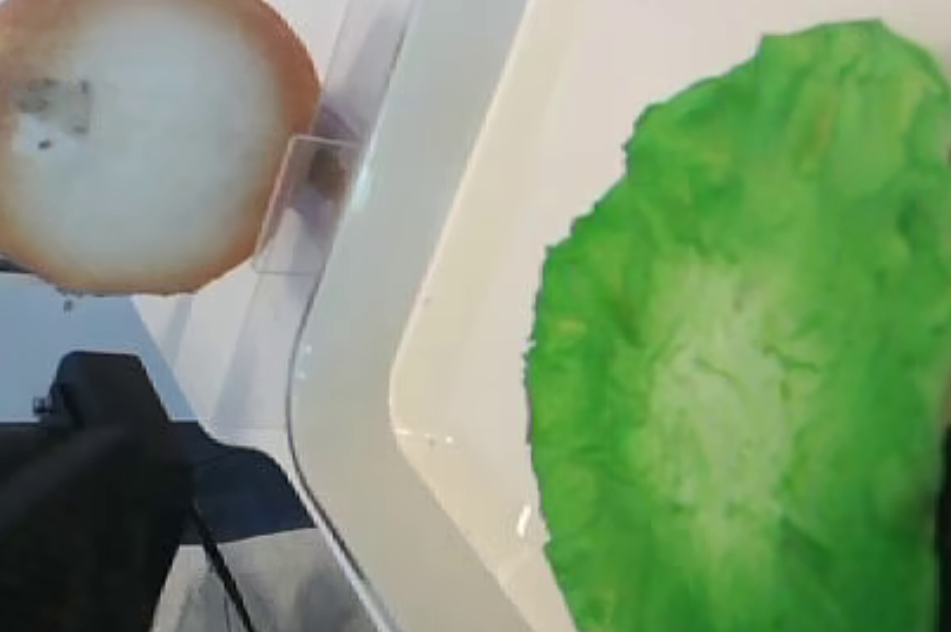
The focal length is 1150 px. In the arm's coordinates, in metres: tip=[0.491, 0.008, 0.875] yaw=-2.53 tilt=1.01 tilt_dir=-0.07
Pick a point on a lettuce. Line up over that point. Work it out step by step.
Lettuce: at (751, 420)
Spot straight below the gripper: (671, 500)
Offset right in the picture ~ 0.011 m
Offset up in the picture ~ 0.009 m
Picture right, in the arm's axes = (cos(yaw), sin(yaw)) = (cos(-2.53), sin(-2.53)) = (-0.819, -0.574)
Picture up, in the arm's axes = (-sin(yaw), cos(yaw)) = (0.574, -0.819)
Move = offset right * picture right + offset up * picture up = 0.011 * (-0.819, -0.574) + 0.009 * (0.574, -0.819) = (-0.004, -0.014) m
New position = tip + move = (0.491, 0.008) + (-0.004, -0.014) = (0.487, -0.006) m
Distance to move = sqrt((-0.004)**2 + (-0.014)**2) = 0.015 m
Lined up already (within 0.02 m)? 0.015 < 0.02, so yes
